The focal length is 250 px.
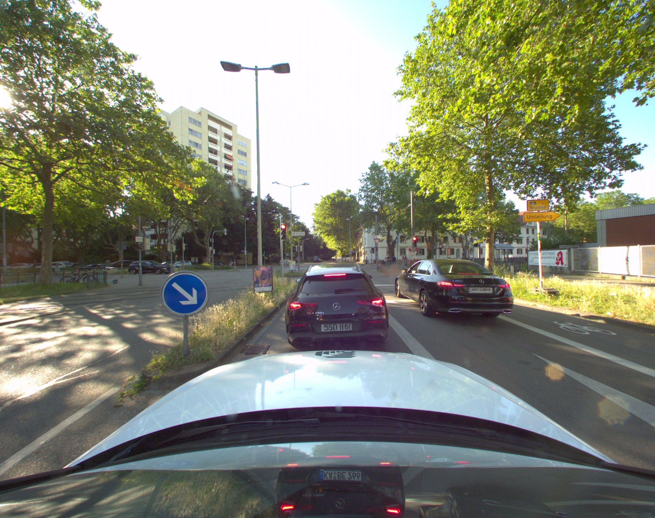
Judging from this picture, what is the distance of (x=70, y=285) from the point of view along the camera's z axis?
1419cm

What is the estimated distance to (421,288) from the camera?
6.59 metres

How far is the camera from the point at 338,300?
3772mm

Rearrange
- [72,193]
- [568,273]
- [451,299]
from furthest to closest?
1. [568,273]
2. [72,193]
3. [451,299]

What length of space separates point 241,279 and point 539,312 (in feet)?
59.9

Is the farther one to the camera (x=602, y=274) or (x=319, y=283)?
(x=602, y=274)

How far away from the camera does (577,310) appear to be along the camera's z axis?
650 centimetres

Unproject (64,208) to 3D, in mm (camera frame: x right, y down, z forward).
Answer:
(-17908, -3246, 16382)

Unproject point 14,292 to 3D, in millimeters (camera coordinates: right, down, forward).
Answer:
(-16106, 1748, 12420)

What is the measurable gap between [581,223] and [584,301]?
248 feet

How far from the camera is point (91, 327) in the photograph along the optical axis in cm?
606

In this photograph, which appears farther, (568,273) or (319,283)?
(568,273)

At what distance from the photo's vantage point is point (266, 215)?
193 ft

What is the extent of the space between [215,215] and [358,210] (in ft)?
85.8

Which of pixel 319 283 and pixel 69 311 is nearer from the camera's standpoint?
pixel 319 283

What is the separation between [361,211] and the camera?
1771 inches

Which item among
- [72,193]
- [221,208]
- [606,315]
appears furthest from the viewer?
[221,208]

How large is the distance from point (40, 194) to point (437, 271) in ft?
80.7

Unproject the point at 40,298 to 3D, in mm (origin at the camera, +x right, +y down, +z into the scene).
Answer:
(-13311, 1860, 11174)

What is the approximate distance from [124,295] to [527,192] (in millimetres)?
23031

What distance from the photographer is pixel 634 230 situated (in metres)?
18.9

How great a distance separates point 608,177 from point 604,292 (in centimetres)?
1032

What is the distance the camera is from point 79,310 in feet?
27.6
